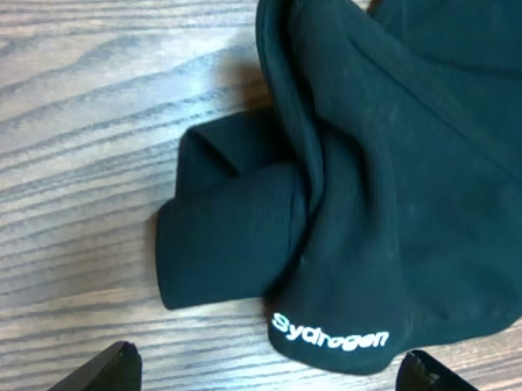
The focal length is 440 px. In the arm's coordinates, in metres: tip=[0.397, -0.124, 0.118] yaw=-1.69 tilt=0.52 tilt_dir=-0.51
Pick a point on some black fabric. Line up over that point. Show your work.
Black fabric: at (481, 132)
Spot straight below the gripper: (223, 293)
Offset right in the picture ≈ 0.123 m
Offset up in the picture ≈ 0.074 m
Picture right, in the arm's axes = (cos(yaw), sin(yaw)) = (cos(-1.69), sin(-1.69)) = (-0.119, -0.993)
Picture up, in the arm's axes = (-sin(yaw), cos(yaw)) = (0.993, -0.119)
Move = offset right × picture right + offset up × picture up = 0.123 × (-0.119, -0.993) + 0.074 × (0.993, -0.119) = (0.059, -0.131) m
Goal = tip + move = (0.397, -0.124) + (0.059, -0.131) = (0.456, -0.255) m
Distance to move = √(0.059² + (-0.131)²) = 0.144 m
Lined up before the move (within 0.02 m)? 0.144 ≥ 0.02, so no
